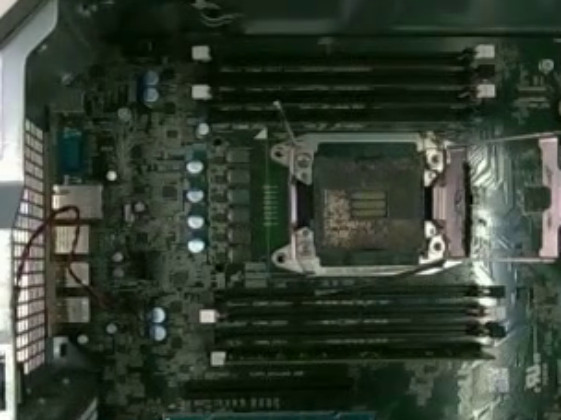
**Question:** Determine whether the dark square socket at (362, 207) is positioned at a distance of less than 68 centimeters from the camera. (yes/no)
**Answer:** Yes.

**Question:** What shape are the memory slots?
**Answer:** Long, narrow and straight

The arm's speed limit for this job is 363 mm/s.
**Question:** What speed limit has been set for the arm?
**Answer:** The arm's speed limit is 363 mm/s.

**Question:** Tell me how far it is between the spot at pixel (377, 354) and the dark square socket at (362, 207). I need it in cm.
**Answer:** 7.8 centimeters.

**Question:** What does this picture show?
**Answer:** It shows a top-down view of a computer motherboard inside a case, with a processor socket in the middle and rows of memory slots on both sides of it.

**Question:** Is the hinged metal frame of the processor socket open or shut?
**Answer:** Open

